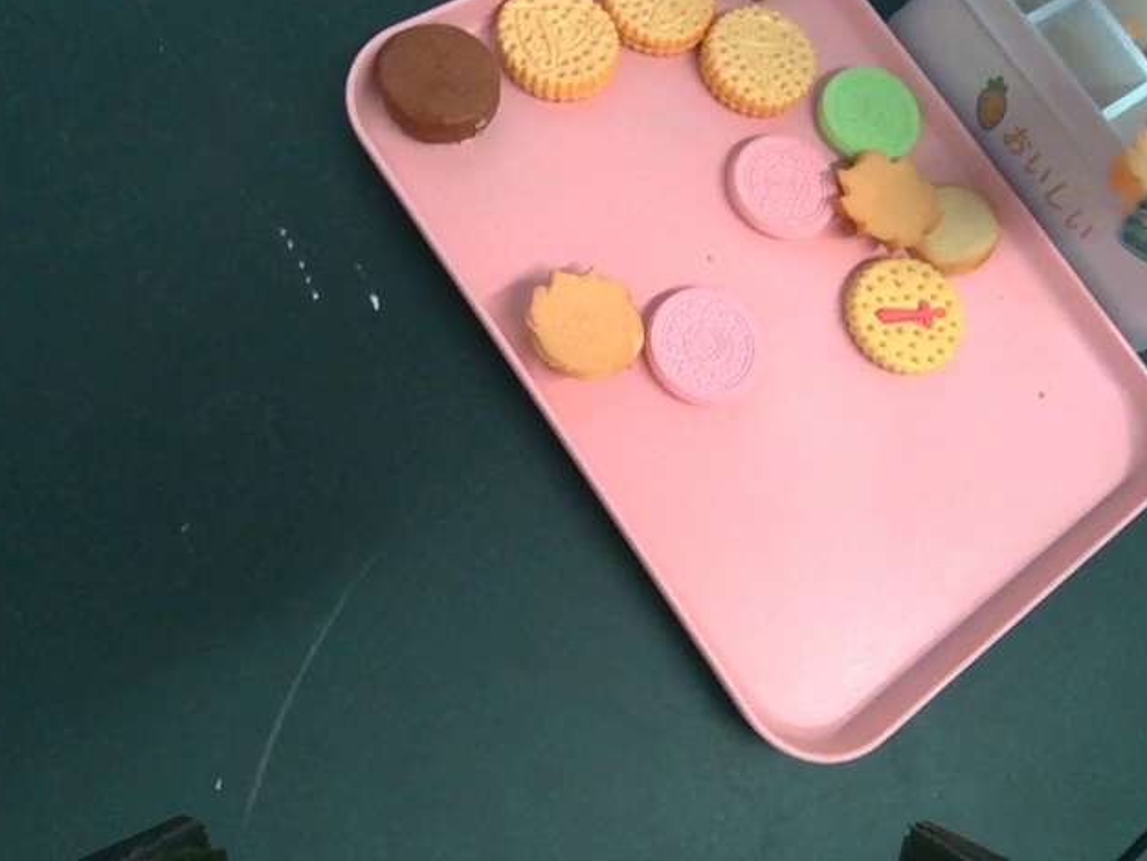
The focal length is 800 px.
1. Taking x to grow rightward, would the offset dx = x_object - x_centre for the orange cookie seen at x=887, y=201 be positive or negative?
positive
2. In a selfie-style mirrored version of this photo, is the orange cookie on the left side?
yes
